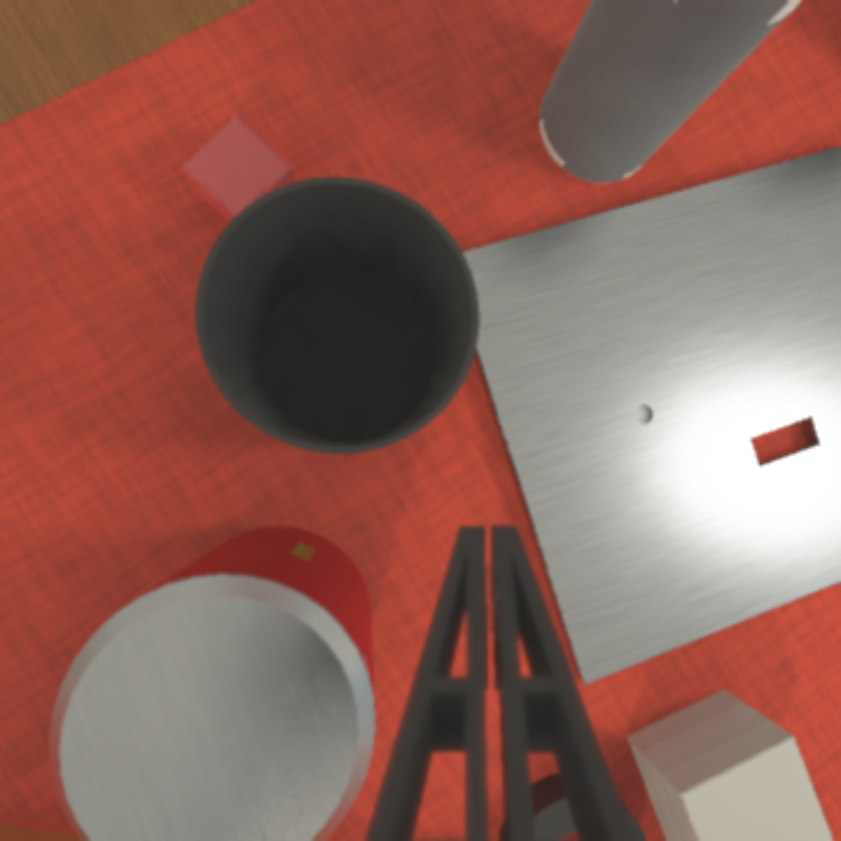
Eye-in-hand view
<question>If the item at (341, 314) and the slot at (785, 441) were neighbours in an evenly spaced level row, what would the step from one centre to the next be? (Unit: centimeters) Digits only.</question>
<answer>19.3</answer>
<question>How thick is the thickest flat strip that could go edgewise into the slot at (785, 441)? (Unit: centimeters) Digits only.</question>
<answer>1.4</answer>
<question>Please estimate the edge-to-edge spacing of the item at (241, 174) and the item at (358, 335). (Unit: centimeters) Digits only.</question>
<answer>2.4</answer>
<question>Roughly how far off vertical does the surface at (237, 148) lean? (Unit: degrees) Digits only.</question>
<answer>90</answer>
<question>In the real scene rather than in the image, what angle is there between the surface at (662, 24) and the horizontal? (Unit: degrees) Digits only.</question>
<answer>90</answer>
